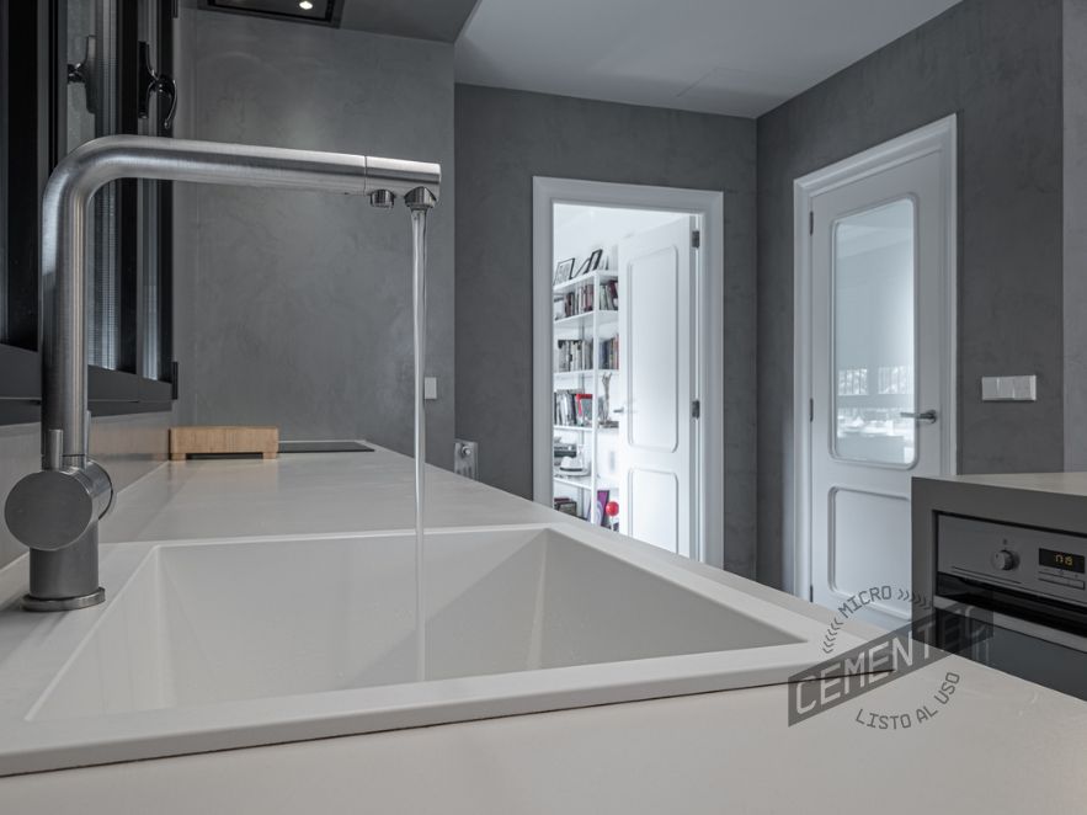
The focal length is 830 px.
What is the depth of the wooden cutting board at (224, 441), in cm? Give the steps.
Edges: (168, 443), (279, 443)
True span: about 26.5 cm
Span in the image = 279 - 168 = 111 px
Depth = focal length * true span / span in the image = 830 * 26.5 / 111 = 198.2 cm
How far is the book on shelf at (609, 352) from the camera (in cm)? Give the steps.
Edges: (613, 335), (613, 369)
True span: about 22.5 cm
Span in the image = 369 - 335 = 34 px
Depth = focal length * true span / span in the image = 830 * 22.5 / 34 = 549.3 cm
